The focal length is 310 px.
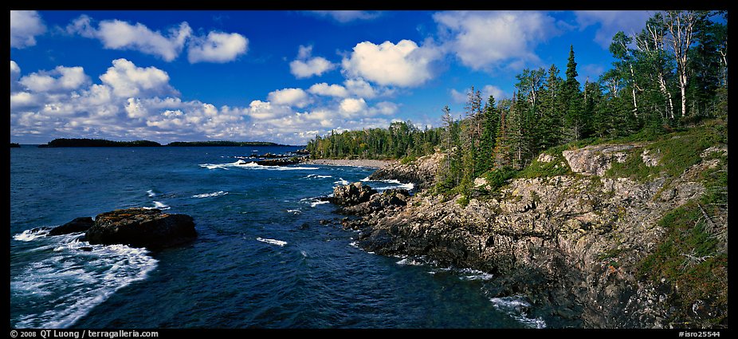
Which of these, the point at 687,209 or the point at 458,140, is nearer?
the point at 687,209

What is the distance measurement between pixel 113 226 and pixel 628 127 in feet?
173

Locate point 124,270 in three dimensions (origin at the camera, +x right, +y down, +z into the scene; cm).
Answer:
(-1897, 780, 2434)

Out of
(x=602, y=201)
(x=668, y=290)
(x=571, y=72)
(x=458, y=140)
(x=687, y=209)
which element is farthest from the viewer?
(x=458, y=140)

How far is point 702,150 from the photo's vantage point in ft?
72.3

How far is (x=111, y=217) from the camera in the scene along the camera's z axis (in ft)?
103

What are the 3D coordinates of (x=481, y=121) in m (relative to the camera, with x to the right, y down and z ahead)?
(21.09, -8.94, 58.62)

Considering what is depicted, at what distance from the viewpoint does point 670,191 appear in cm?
2100

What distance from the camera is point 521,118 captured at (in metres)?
48.1

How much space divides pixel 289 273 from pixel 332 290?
14.7 feet

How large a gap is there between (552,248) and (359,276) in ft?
47.4

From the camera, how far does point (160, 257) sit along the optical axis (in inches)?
1070

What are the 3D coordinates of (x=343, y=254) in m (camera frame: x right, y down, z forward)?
(-2.27, 7.72, 28.39)

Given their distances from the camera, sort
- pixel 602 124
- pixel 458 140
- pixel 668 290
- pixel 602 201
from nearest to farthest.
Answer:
pixel 668 290 < pixel 602 201 < pixel 602 124 < pixel 458 140

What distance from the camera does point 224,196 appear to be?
184 feet

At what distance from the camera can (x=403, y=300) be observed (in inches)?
794

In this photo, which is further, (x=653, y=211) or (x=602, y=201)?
(x=602, y=201)

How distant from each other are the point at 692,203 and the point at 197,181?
86460 millimetres

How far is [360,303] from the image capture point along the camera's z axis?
19938 millimetres

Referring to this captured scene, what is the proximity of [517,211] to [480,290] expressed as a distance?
399 inches

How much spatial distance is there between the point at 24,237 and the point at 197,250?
19.2 m

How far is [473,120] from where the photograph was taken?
5953 centimetres

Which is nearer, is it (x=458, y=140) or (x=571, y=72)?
(x=571, y=72)
